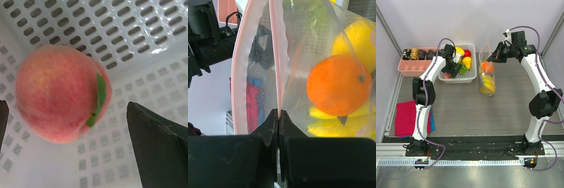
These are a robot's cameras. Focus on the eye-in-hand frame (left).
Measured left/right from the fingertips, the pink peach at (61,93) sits 0.3 centimeters to the left.
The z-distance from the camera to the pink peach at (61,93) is 13.5 centimeters.
